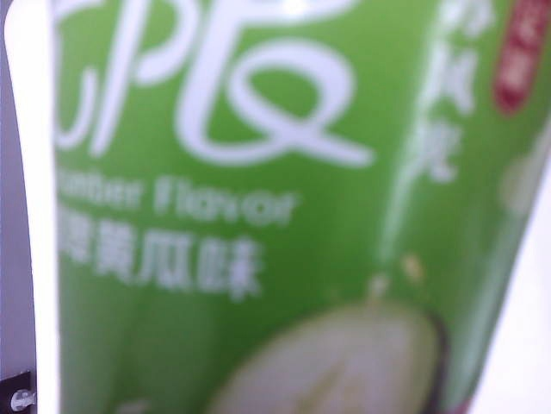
Q: what depth is pixel <12, 367> at
(Unit: centimetres) Number only.
A: 74.1
Q: Let me know the depth of pixel <23, 323>. (Unit: centimetres) Number only.
A: 77.3
